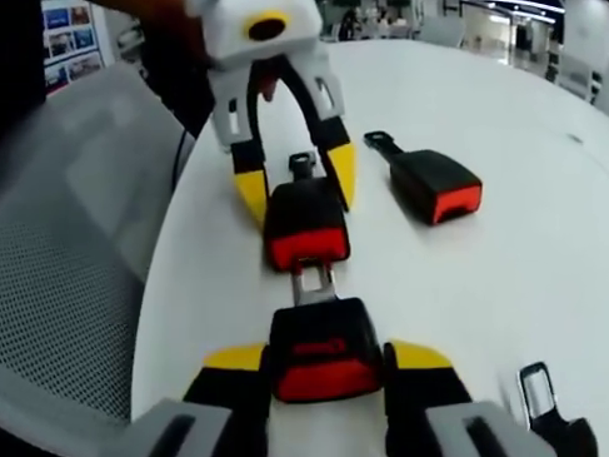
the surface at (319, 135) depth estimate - 18.0 centimetres
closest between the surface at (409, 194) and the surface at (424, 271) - The surface at (424, 271)
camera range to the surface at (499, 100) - 37.0 centimetres
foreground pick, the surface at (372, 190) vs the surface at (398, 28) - The surface at (372, 190)
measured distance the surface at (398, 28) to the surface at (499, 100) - 564.2 centimetres
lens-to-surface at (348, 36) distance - 440.9 centimetres
